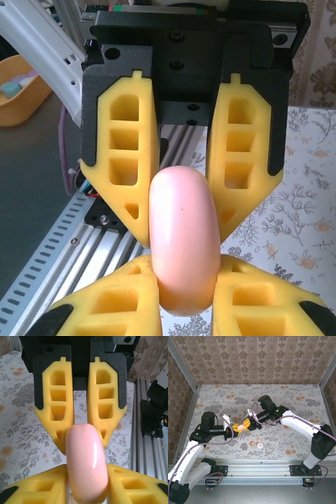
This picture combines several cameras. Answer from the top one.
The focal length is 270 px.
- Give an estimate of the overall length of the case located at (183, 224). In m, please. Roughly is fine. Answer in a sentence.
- The longest visible dimension of the case located at (183, 224) is 0.04 metres.
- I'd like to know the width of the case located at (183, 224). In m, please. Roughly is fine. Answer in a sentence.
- The real width of the case located at (183, 224) is roughly 0.02 metres.
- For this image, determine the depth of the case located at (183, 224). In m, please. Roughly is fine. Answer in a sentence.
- In camera coordinates, the case located at (183, 224) has a depth of 0.08 metres.
